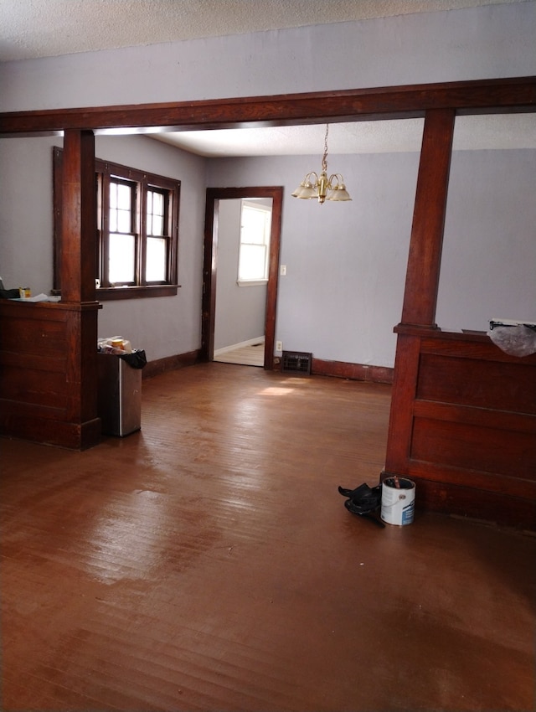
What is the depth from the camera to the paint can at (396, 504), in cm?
302.5
